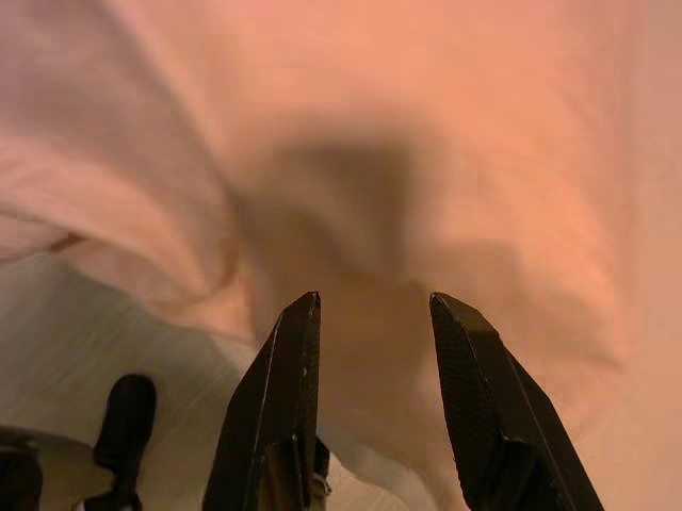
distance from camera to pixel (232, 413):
2.9 in.
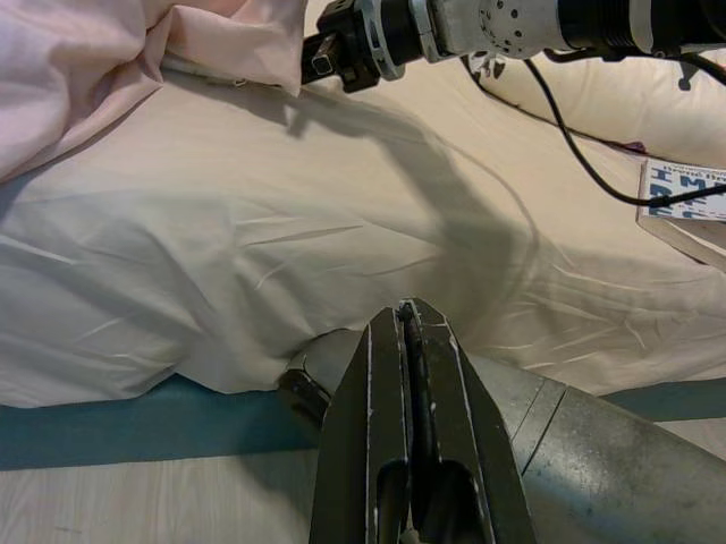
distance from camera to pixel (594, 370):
20.9 in.
